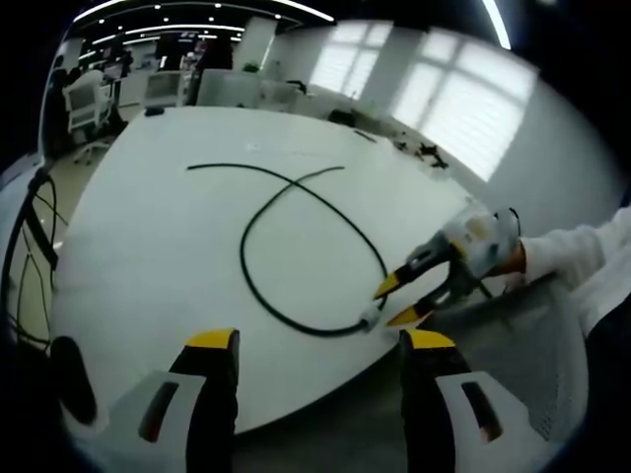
I'd like the distance from the camera to the spot at pixel (350, 415). -> It's about 16.7 centimeters away.
Please tell me the depth of the spot at pixel (223, 236) as seen from the camera. -> About 29.2 centimeters from the camera.
How much extra distance from the camera does the spot at pixel (476, 137) have compared with the spot at pixel (414, 199)? -> Just about 93.4 centimeters.
Is the spot at pixel (230, 233) out past 48 centimeters from the camera? Reply YES or NO. -> NO.
depth of the spot at pixel (224, 201) -> The spot at pixel (224, 201) sits about 35.0 centimeters away.
